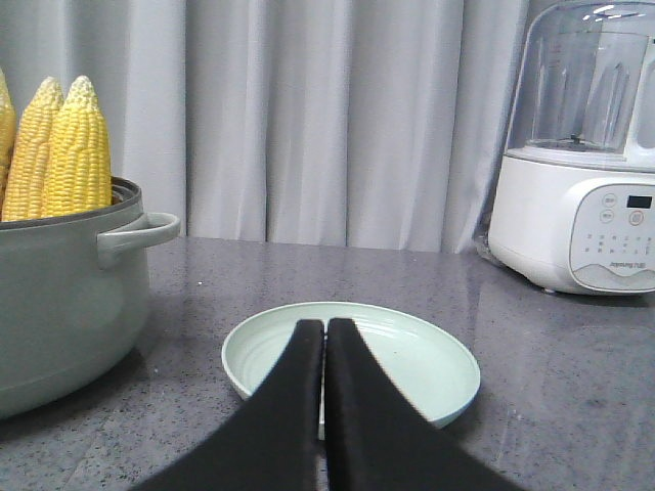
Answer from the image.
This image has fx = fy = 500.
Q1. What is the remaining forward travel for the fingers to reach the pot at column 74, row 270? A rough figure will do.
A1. Approximately 19 centimeters.

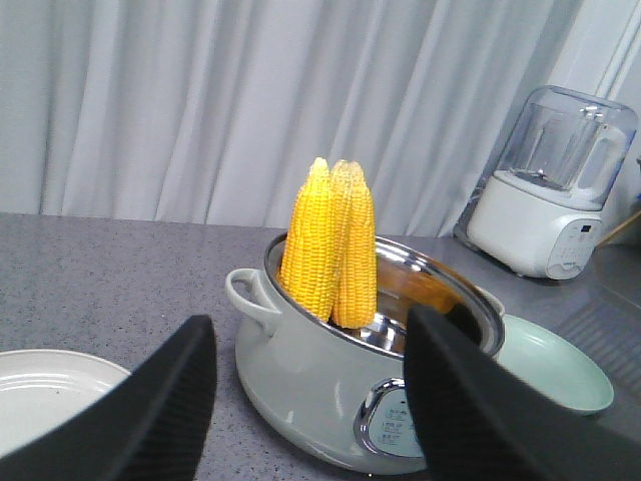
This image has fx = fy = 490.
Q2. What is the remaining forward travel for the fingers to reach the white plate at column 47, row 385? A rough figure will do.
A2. Approximately 24 centimeters.

